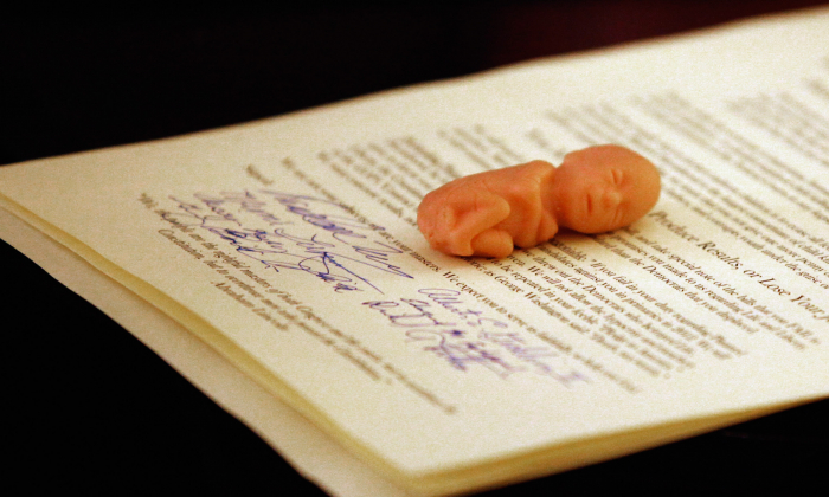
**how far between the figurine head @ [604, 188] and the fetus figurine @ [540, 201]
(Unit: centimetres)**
1.7 cm

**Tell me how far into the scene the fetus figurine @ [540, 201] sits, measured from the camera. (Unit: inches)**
13.1 in

